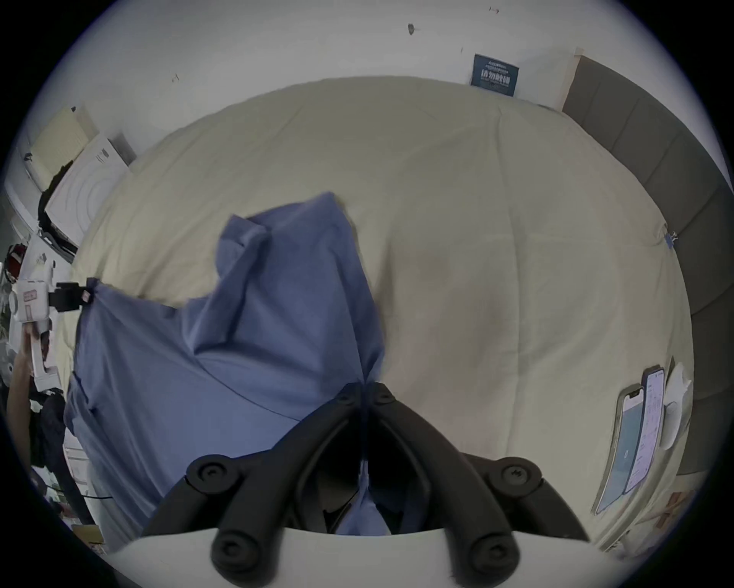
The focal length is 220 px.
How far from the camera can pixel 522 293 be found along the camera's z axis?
147mm

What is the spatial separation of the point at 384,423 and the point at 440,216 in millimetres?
168

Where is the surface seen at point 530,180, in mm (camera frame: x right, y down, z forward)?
(200, -140, 193)

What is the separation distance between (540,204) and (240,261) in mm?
307

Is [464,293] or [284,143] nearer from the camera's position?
[464,293]

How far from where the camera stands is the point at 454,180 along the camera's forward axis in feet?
0.637

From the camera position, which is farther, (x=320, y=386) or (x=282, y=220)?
(x=282, y=220)

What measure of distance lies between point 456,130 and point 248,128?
1.267ft

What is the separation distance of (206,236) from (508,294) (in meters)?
0.302

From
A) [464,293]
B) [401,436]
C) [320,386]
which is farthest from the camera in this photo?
[464,293]

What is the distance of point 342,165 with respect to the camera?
0.215 m

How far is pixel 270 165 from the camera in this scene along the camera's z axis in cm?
23.1

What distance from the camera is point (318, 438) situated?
61 millimetres

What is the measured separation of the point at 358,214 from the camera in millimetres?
184

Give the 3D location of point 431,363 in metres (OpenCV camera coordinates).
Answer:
(0.043, 0.046, 0.136)

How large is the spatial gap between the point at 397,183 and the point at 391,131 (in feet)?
0.404

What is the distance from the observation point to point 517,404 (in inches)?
4.69

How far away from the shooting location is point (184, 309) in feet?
0.521

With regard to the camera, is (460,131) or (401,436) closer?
(401,436)

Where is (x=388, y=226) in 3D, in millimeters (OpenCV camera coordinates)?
(18, -57, 177)

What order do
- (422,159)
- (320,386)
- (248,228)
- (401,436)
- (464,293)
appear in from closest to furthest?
(401,436)
(320,386)
(464,293)
(248,228)
(422,159)

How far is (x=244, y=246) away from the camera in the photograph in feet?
0.539
